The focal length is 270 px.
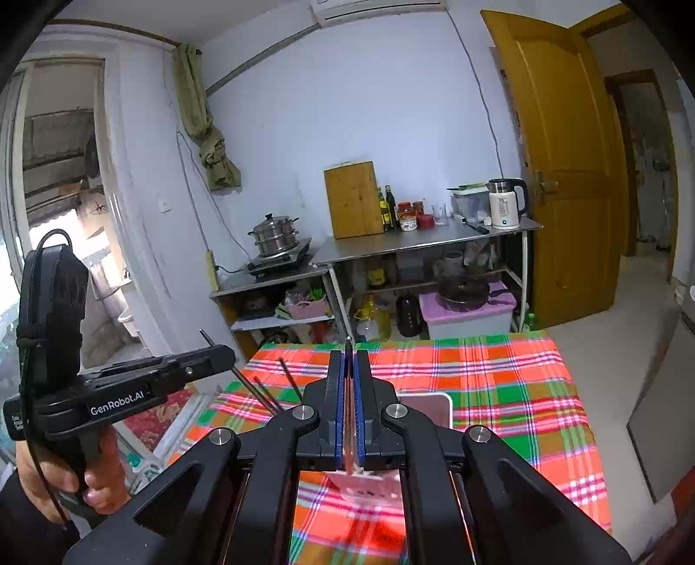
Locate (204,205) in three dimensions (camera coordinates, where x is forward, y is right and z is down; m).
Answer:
(1.415, -0.859, -0.525)

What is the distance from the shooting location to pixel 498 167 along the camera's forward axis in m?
1.339

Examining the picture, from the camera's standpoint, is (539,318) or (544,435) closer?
(544,435)

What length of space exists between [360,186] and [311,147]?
409mm

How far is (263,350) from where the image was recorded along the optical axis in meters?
0.724

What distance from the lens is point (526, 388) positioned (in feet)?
1.176

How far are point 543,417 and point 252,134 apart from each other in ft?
6.377

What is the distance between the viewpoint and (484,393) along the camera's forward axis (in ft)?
1.275

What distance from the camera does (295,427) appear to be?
70 millimetres

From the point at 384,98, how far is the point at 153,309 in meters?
1.795

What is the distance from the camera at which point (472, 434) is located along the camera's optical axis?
0.063 m

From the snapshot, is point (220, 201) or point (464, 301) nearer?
point (464, 301)

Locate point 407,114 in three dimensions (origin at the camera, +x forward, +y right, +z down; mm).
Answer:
(1311, 372, -1060)

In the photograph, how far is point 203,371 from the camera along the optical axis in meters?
0.153

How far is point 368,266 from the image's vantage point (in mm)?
1606

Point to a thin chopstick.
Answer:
(349, 346)

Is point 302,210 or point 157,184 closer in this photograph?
point 157,184

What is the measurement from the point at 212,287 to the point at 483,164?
5.932ft
